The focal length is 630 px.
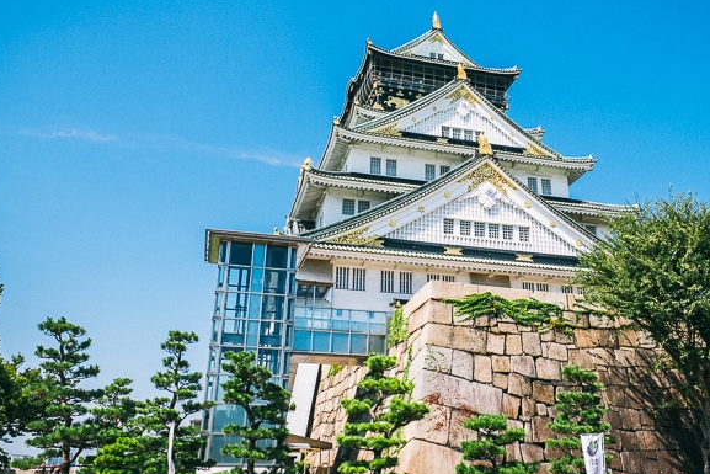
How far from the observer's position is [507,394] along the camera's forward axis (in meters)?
17.8

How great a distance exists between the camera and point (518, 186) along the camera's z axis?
28901mm

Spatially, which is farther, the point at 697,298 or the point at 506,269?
the point at 506,269

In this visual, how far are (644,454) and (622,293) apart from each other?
463cm

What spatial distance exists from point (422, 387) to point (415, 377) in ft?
2.41

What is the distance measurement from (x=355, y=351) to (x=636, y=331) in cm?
926

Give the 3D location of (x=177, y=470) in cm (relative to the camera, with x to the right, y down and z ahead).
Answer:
(-420, 557, 1536)

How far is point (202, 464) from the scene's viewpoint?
15706 millimetres

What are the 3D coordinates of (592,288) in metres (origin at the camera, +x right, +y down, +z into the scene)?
(7.31, 1.59, 19.09)

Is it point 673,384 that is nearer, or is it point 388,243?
point 673,384

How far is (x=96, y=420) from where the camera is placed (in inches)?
610

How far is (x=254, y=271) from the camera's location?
71.5ft

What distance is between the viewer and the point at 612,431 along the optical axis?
17.6 metres

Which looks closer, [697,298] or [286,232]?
[697,298]

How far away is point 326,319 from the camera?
21558mm

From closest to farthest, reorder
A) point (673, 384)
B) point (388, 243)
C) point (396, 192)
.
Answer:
point (673, 384), point (388, 243), point (396, 192)

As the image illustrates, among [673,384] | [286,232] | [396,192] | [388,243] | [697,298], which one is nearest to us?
[697,298]

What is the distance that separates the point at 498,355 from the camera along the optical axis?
18415 mm

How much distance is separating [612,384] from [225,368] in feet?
37.7

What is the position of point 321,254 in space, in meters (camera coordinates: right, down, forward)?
(-1.30, 0.69, 25.50)

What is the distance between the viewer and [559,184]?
116ft

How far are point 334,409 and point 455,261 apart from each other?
778 cm

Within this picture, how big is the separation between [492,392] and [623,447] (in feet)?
13.1
